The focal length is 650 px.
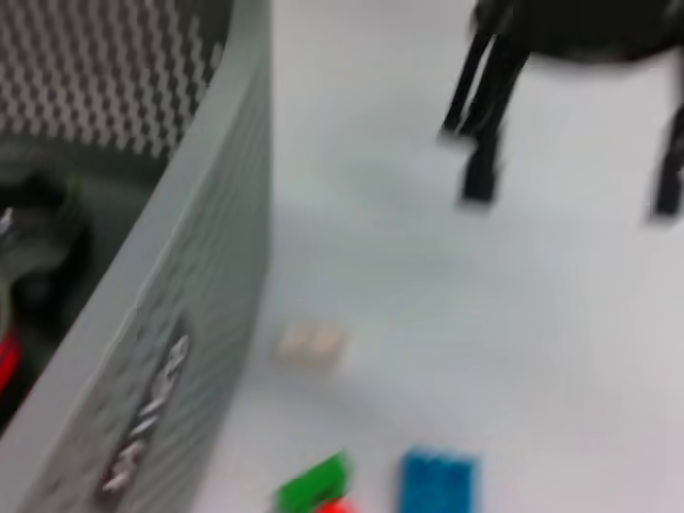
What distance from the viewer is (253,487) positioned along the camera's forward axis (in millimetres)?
276

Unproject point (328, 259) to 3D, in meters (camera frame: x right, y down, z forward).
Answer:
(-0.003, -0.001, 0.356)

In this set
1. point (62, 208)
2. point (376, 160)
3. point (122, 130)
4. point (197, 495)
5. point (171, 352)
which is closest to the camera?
point (171, 352)

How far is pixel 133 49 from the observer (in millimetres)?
313

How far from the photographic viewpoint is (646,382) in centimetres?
31.6

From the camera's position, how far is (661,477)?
287 mm

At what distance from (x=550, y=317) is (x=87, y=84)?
0.265 metres

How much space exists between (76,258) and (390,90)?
241mm

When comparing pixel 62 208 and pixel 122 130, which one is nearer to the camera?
pixel 62 208

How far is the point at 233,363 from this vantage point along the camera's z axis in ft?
0.897

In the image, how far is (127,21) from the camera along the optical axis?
0.993 feet

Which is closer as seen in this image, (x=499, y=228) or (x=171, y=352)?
(x=171, y=352)

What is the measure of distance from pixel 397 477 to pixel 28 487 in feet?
0.628

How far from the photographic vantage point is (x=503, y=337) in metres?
0.329

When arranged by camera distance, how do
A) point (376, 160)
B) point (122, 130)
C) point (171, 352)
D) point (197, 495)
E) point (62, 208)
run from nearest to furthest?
point (171, 352), point (197, 495), point (62, 208), point (122, 130), point (376, 160)

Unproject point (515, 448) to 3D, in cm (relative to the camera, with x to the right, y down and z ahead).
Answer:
(8.0, 8.3, 29.2)

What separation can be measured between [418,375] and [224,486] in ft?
0.334

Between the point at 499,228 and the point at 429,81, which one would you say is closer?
the point at 499,228

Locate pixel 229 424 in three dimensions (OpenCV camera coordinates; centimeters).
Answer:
(-4.7, 7.4, 29.4)

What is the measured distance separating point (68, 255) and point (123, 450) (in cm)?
16.6

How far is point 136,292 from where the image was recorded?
142 mm

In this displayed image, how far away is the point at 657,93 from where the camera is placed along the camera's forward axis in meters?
0.458

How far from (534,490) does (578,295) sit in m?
0.113
